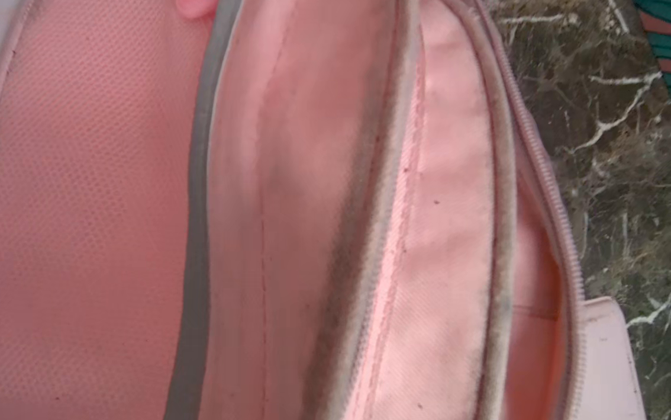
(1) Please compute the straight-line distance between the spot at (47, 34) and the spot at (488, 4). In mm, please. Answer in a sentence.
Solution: Measured point to point, the spot at (47, 34) and the spot at (488, 4) are 351 mm apart.
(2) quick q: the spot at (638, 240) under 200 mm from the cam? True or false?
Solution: False.
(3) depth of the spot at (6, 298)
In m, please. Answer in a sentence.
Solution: The estimated depth of the spot at (6, 298) from the camera is 0.133 m.
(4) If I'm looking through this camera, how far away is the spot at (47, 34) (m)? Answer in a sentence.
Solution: The depth of the spot at (47, 34) is 0.165 m.
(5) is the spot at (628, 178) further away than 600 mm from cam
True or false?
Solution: False.
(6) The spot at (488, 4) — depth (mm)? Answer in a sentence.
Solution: Relative to the camera, the spot at (488, 4) sits at a depth of 386 mm.
